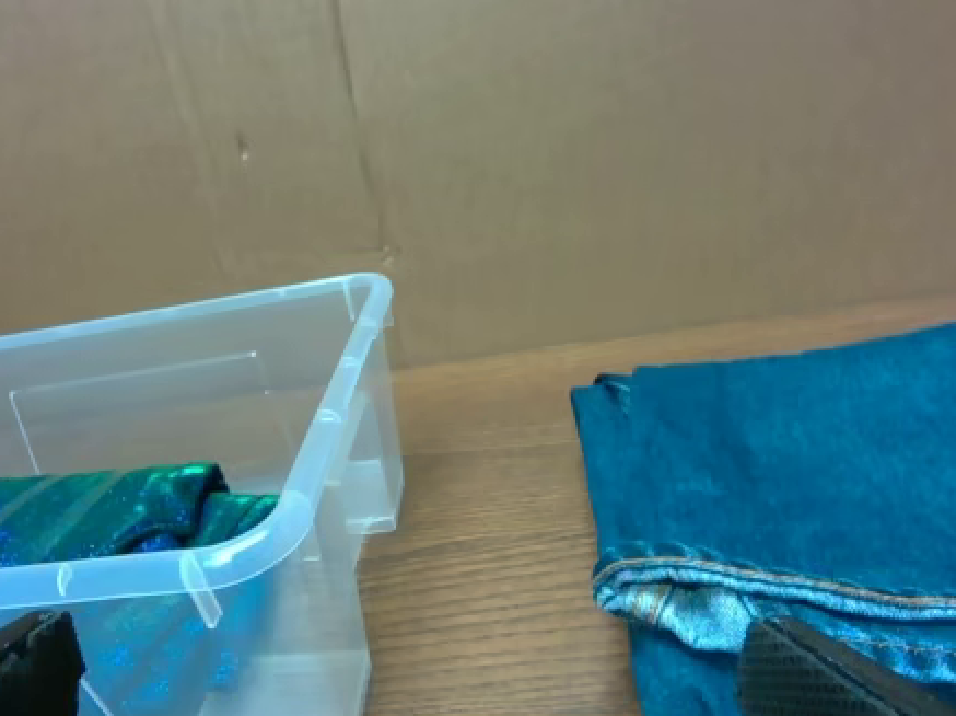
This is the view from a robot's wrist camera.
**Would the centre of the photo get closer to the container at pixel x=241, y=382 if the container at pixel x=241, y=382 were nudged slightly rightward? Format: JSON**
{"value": "yes"}

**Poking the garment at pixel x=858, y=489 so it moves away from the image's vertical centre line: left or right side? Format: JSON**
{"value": "left"}

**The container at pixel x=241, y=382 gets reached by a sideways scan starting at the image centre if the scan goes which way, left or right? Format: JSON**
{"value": "left"}

